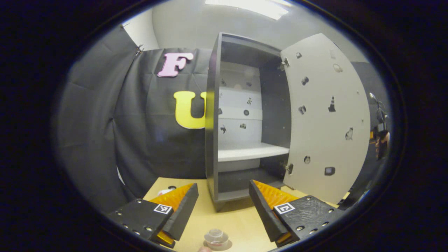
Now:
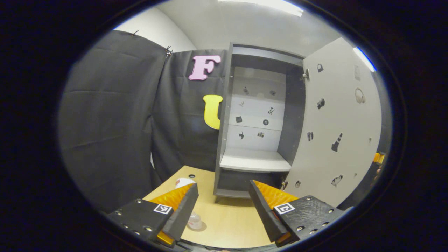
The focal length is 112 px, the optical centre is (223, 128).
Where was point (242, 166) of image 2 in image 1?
[244, 155]
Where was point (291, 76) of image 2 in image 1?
[265, 68]
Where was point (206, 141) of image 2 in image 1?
[180, 145]
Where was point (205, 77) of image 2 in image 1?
[176, 74]
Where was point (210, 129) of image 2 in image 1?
[183, 130]
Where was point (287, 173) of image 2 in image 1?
[287, 155]
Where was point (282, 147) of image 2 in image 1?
[267, 134]
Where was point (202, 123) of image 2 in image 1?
[173, 123]
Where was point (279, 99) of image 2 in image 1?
[255, 90]
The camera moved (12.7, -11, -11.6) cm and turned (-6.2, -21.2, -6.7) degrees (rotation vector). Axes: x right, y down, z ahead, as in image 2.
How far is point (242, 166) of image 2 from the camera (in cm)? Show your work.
Same point in image 1: (244, 155)
Lens distortion: too large to triangulate
Depth by eye: about 49.4 cm
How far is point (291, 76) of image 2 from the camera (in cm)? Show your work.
Same point in image 1: (265, 68)
Lens distortion: too large to triangulate
Depth by eye: about 55.1 cm
